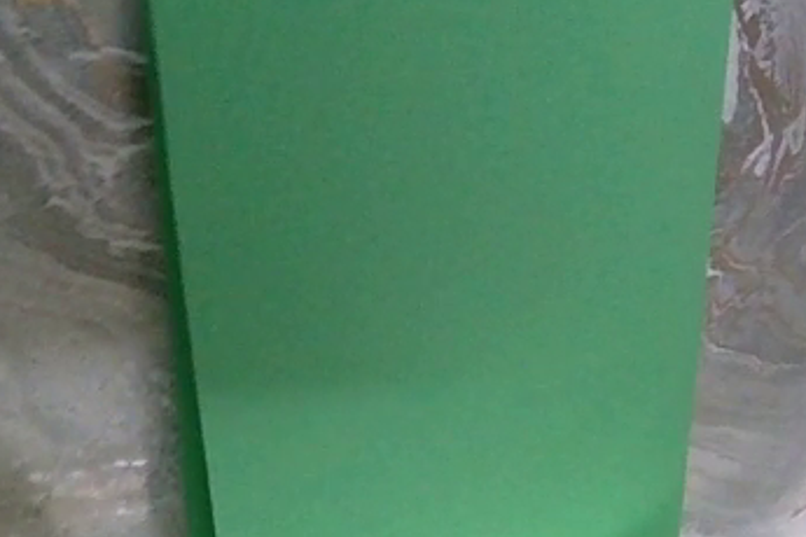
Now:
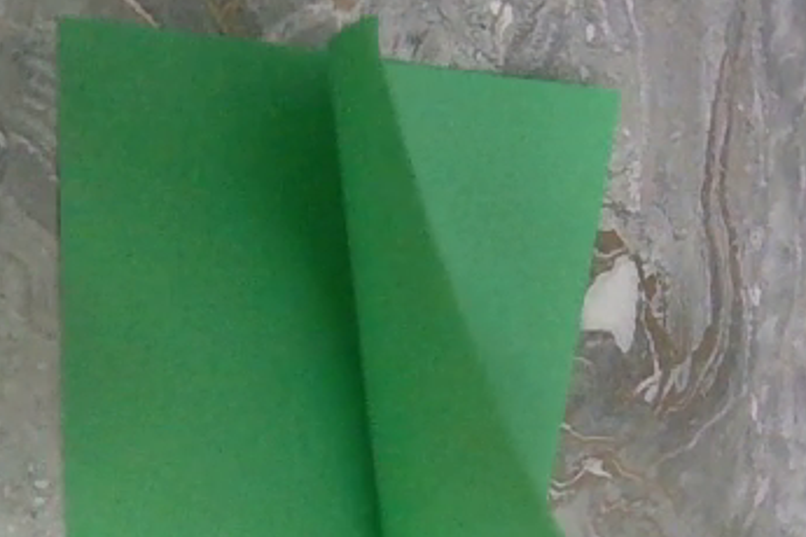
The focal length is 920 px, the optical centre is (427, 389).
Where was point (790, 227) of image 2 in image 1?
out of view
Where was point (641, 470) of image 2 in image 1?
[755, 257]
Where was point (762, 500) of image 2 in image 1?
out of view
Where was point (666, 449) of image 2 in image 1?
[783, 225]
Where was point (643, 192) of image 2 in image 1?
out of view
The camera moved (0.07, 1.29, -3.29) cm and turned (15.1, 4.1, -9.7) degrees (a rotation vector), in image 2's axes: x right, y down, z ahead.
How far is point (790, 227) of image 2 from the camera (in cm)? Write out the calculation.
In image 1: out of view, so can't triangulate
Depth by eye ≈ 22.8 cm
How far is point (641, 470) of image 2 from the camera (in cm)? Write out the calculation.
In image 1: (755, 257)
Lens distortion: small
Corrected for the turn = (755, 257) rotated by (-15.1, -4.1, 9.7) degrees = (681, 551)
Disparity in y = 551 − 470 = 81 px
Pixels from centre = 551 − 389 = 162 px
Depth = (focal length × move down − pixels from centre × move ahead) ÷ disparity = (920 × 1.29 − 162 × (-3.29)) ÷ 81 = (1186.8 − (-532.98)) ÷ 81 = 1719.78 ÷ 81 = 21.2 cm
